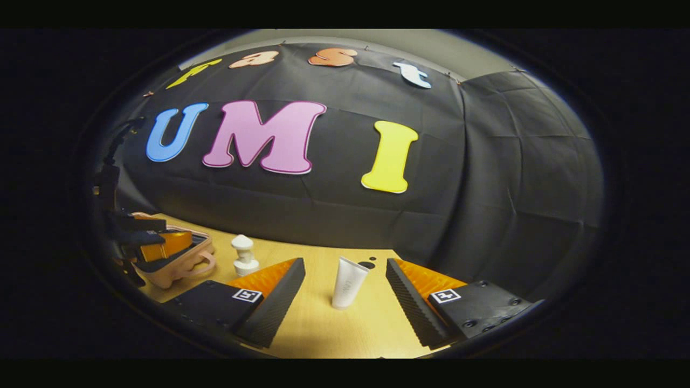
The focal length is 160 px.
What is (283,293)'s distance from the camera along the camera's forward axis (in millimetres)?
86

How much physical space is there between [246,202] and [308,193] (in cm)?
21.7

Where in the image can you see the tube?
[349, 283]

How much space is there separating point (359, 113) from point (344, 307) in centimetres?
61.1

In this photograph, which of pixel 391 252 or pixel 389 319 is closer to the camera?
pixel 389 319

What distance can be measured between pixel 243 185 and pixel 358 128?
423 mm

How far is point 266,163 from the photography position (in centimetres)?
43.5

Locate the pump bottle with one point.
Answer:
[244,256]

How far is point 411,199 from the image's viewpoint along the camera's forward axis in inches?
22.90

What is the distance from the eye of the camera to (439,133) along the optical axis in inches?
20.39

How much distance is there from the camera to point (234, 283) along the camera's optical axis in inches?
3.12

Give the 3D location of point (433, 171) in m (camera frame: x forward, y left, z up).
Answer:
(0.562, -0.350, 0.159)

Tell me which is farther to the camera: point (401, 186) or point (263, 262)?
point (401, 186)

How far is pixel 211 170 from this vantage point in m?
0.393

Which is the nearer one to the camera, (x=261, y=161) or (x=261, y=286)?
(x=261, y=286)

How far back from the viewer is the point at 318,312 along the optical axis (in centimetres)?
25.2

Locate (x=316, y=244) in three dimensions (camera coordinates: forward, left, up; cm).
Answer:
(57.0, 10.6, -15.5)

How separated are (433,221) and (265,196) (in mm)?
673

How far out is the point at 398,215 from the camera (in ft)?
1.950
